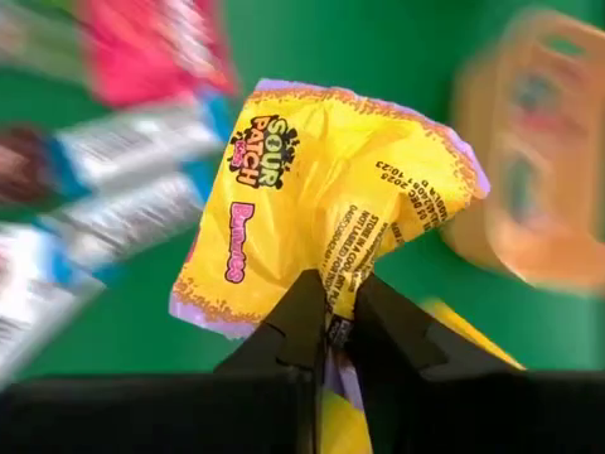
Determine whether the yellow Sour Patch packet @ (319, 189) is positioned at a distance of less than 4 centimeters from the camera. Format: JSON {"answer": false}
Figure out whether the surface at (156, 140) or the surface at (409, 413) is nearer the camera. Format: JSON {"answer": "surface at (409, 413)"}
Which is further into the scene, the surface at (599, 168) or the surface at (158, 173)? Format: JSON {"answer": "surface at (599, 168)"}
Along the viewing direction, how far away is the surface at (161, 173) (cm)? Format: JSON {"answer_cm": 21.7}
